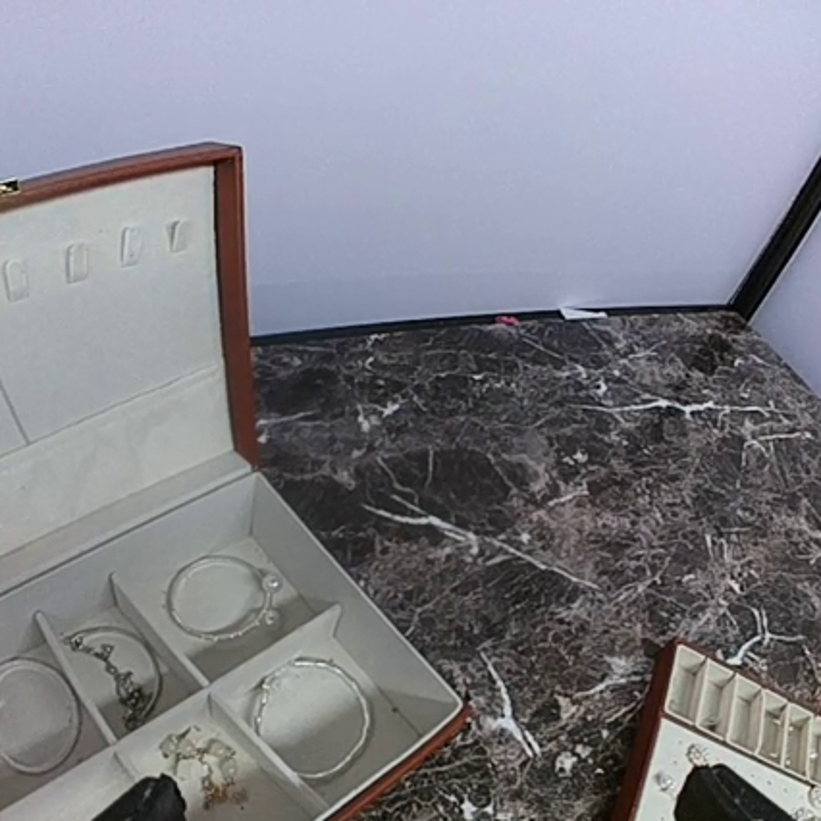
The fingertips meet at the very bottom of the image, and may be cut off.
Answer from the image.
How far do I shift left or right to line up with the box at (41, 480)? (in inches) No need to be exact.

left 7 inches

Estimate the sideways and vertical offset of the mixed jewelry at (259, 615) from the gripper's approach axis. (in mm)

left 92 millimetres, down 128 millimetres

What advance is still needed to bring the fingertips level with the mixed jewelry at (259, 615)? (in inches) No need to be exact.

about 9 inches

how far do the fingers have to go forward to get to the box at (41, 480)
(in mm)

about 185 millimetres

